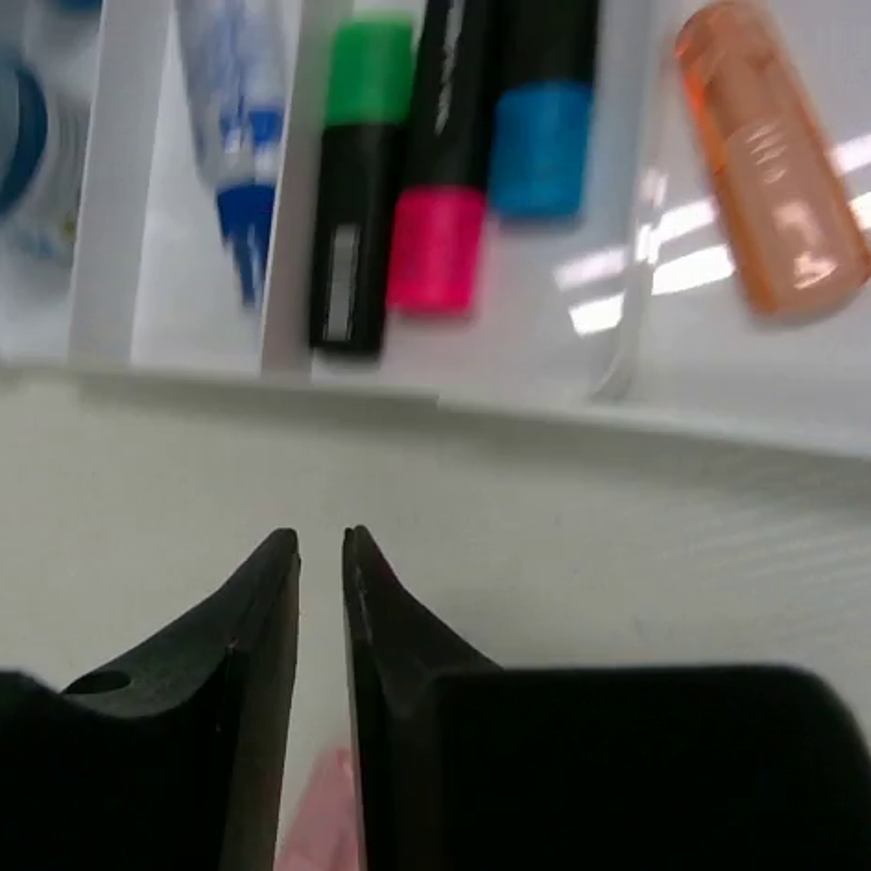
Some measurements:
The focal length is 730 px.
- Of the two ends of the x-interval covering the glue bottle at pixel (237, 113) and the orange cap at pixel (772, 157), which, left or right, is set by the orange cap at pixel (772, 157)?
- Right.
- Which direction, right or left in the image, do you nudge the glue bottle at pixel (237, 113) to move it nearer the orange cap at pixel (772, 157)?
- Right.
